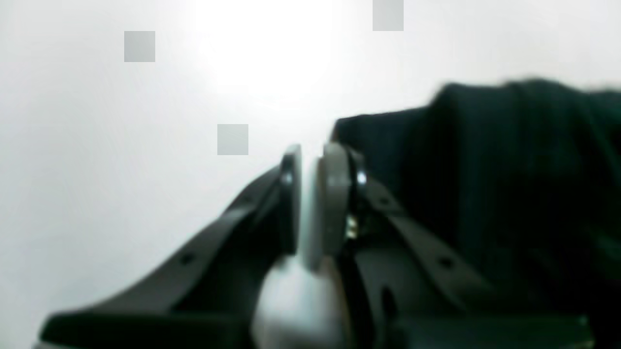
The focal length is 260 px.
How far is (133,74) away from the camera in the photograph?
0.10 meters

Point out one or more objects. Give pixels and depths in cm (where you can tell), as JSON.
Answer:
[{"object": "table", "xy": [121, 145], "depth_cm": 10.5}, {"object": "shirt", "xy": [485, 170]}]

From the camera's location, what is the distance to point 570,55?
14.1 cm

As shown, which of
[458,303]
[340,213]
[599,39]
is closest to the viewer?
[458,303]

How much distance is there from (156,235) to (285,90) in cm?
8.2

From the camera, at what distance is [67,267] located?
0.342ft

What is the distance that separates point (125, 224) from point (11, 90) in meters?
0.06

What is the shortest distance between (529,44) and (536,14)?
0.02 metres

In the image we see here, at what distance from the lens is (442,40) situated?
4.98 inches

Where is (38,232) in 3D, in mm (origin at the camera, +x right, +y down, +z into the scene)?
(-108, 22, 101)

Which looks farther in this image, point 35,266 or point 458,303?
point 35,266

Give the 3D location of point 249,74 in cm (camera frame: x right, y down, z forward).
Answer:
(-2.8, -4.4, 11.3)

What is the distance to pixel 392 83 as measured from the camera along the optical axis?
12.3 cm

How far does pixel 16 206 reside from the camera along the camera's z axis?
98 millimetres

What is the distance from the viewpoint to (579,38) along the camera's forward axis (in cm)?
14.1

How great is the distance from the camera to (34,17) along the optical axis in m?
0.09

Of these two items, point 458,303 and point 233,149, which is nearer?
point 458,303
